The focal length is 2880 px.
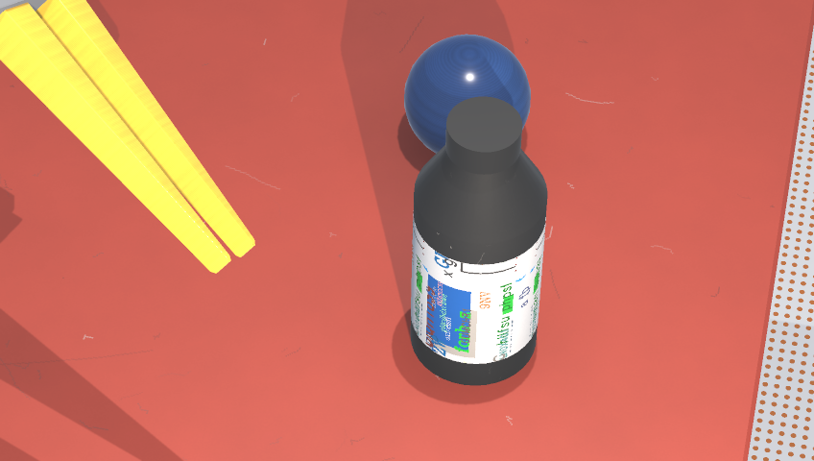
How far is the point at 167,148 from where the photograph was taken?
3.618ft

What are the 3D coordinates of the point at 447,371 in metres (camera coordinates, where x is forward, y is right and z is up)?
(1.214, 0.017, -0.059)

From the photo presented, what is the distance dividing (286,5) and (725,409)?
30.5 centimetres

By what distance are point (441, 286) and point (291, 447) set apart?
93 millimetres

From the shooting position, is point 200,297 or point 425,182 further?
point 200,297

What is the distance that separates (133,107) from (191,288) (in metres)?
0.164

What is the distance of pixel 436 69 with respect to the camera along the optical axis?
4.153 ft

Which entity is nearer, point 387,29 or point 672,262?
point 672,262

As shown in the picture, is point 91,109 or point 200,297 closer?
point 91,109

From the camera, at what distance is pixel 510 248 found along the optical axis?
1154mm

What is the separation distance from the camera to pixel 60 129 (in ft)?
4.299

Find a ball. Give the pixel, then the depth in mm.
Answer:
[459,81], 1260 mm

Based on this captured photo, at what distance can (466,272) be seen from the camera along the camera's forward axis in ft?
3.812

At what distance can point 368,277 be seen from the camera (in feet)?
4.120

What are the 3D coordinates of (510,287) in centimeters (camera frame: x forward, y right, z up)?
(117.3, 4.2, -2.3)

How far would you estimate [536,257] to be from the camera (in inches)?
46.23

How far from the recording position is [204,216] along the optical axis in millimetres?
1104

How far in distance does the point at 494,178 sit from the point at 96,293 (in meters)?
0.207
